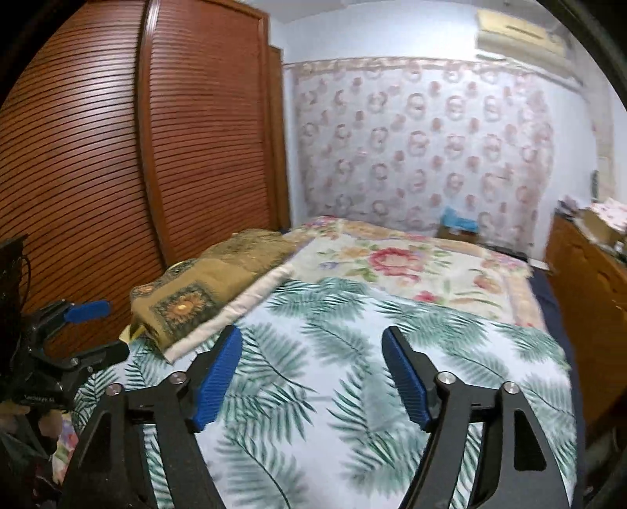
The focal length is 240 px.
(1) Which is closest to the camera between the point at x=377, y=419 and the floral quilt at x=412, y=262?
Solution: the point at x=377, y=419
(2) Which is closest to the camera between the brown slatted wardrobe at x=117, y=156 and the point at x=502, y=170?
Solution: the brown slatted wardrobe at x=117, y=156
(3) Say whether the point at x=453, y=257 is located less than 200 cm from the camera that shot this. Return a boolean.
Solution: true
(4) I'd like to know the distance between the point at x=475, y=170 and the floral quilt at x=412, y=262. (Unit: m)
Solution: approximately 1.181 m
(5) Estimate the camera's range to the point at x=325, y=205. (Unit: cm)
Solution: approximately 223.2 cm
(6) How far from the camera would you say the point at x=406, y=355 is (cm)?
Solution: approximately 8.9 cm
